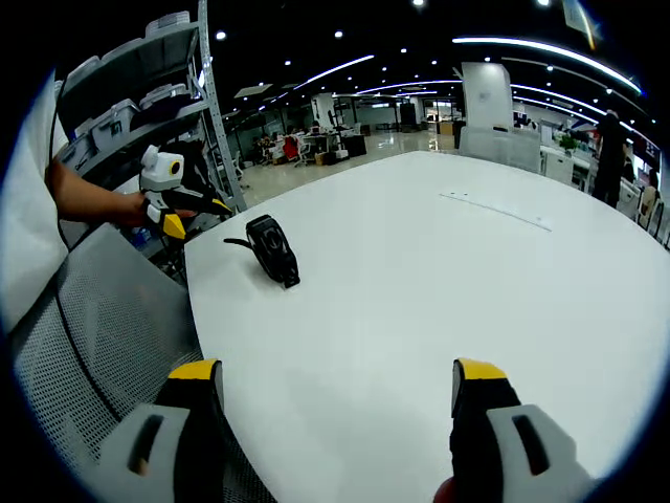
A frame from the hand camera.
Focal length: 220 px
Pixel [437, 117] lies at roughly 195.9 in from the camera.
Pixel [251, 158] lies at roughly 219.6 in from the camera.
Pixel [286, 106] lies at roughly 204.7 in from the camera.
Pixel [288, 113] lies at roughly 209.9 in from the camera.
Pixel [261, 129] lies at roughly 210.5 in from the camera.
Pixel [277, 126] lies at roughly 213.7 in from the camera.
